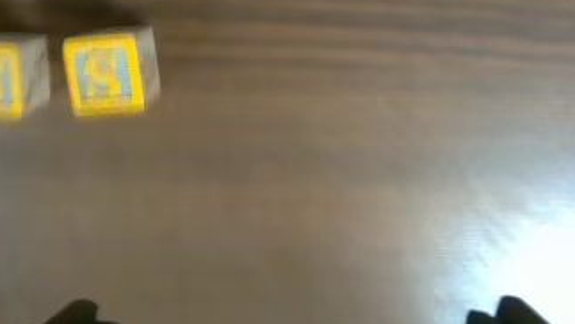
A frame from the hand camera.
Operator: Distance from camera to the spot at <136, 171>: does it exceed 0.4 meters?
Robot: No
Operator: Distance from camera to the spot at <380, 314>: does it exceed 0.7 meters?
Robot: No
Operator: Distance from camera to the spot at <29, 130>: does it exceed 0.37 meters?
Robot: No
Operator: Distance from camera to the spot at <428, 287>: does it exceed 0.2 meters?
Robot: Yes
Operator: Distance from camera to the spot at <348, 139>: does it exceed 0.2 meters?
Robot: Yes
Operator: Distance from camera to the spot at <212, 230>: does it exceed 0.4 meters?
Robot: No
